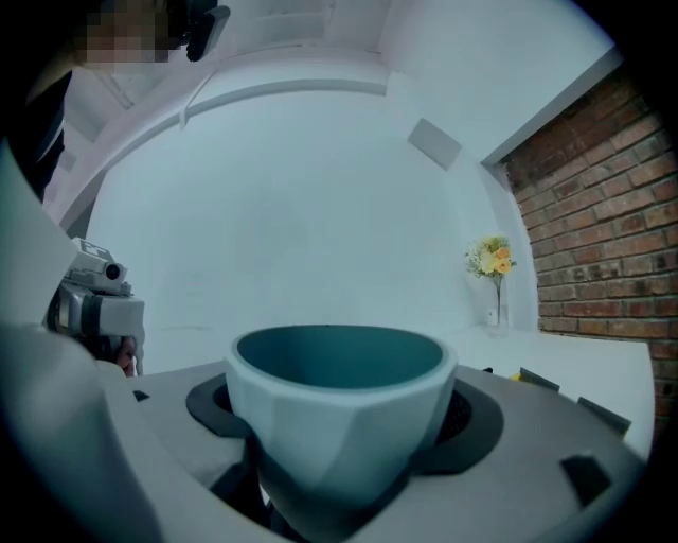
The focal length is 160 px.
> Tell me the distance from the viewpoint to point (327, 208).
a) 50.2 centimeters
b) 97.2 centimeters
a
> Find out if point (457, 164) is farther than 30 centimeters from the camera
a) No
b) Yes
b
> How far does point (271, 150) lie from the point of view of this shot?
a) 23.8 centimeters
b) 11.0 centimeters
c) 51.1 centimeters
d) 5.1 centimeters
c
